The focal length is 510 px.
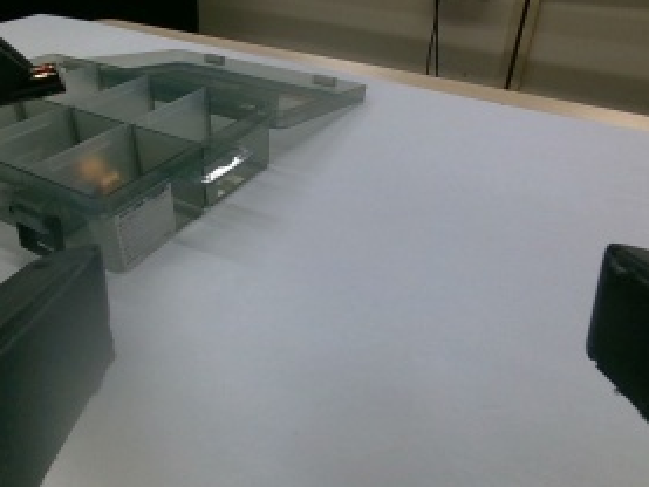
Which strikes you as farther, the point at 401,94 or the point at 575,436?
the point at 401,94

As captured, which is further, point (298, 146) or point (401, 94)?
point (401, 94)

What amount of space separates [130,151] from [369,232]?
0.132 metres

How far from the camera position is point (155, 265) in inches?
9.20

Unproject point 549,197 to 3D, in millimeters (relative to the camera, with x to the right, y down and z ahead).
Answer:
(128, -26, 295)

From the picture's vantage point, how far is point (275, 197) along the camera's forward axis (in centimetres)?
28.6

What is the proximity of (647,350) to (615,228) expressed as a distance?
0.735ft

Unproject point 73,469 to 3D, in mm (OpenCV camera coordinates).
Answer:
(-76, 69, 153)

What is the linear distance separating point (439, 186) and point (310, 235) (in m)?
0.091

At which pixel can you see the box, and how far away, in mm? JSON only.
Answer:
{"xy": [99, 169], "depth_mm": 249}

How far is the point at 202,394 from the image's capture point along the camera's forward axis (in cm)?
17.7

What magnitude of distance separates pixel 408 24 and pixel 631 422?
1.472m

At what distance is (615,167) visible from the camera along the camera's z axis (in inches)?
12.92

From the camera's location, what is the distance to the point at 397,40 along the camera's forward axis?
150.3 cm

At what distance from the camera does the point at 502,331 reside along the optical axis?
207 mm

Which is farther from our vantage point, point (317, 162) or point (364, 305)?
point (317, 162)

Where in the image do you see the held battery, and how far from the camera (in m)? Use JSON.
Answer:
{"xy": [41, 85], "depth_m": 0.226}

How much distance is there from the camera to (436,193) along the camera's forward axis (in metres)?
0.294

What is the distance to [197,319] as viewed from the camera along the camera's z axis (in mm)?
206
